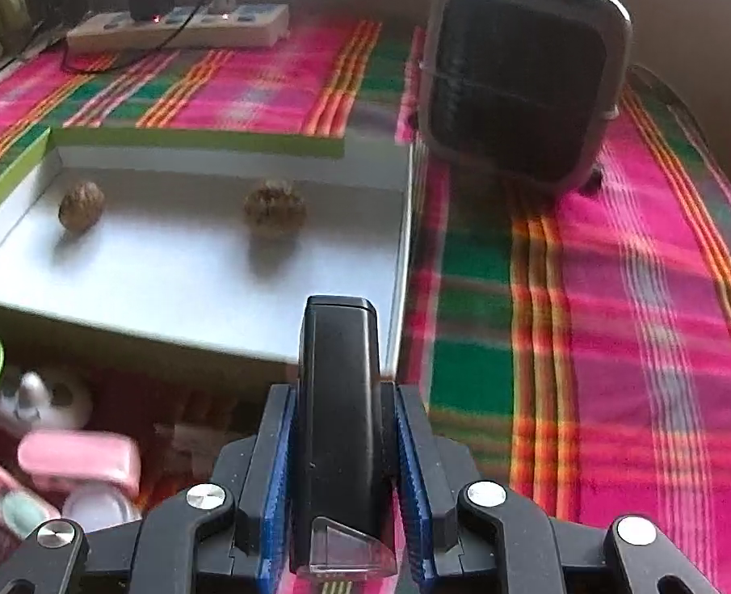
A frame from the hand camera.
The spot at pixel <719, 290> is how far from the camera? 0.253 meters
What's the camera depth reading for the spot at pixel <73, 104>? 0.362 meters
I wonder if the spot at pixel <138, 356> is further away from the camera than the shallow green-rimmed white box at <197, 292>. nope
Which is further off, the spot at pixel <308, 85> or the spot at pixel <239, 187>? the spot at pixel <308, 85>
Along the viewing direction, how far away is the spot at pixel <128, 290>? 0.228 meters
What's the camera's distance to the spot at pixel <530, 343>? 0.222 meters
